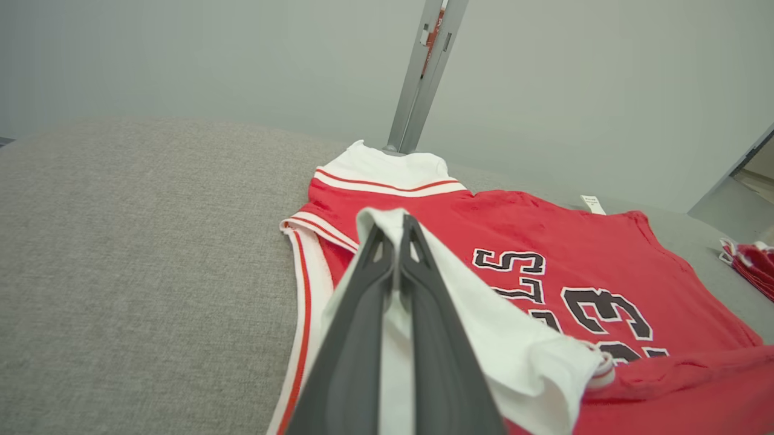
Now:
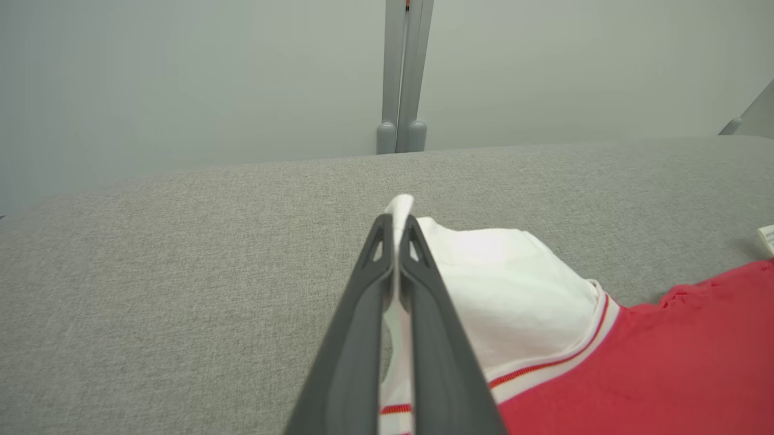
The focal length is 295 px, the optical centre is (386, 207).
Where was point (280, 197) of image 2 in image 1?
[309, 151]
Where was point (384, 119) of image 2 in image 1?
[389, 143]
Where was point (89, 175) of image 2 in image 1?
[125, 129]
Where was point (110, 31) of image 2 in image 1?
[197, 22]
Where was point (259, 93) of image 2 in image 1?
[294, 100]
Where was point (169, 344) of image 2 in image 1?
[222, 199]
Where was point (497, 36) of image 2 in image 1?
[488, 103]
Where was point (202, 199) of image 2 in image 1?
[252, 139]
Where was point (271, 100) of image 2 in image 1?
[302, 108]
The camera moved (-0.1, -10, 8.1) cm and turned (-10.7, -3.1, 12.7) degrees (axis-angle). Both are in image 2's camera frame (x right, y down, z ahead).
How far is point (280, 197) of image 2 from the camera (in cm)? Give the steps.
In image 1: (309, 151)
Lens distortion: small
Without the rotation = (309, 151) rotated by (10.7, 3.1, -12.7) degrees = (305, 111)
Disparity in y = 111 - 197 = -86 px
Pixels from centre = 111 - 207 = -96 px
Depth = (focal length * move down - pixels from centre * move ahead) / disparity = (295 * (-10) - (-96) * 8.1) / (-86) = (-2950 - (-777.6)) / (-86) = -2172.4 / (-86) = 25.3 cm
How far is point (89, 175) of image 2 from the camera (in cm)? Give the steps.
In image 1: (125, 129)
Lens distortion: too large to triangulate
Depth by eye ≈ 55.5 cm
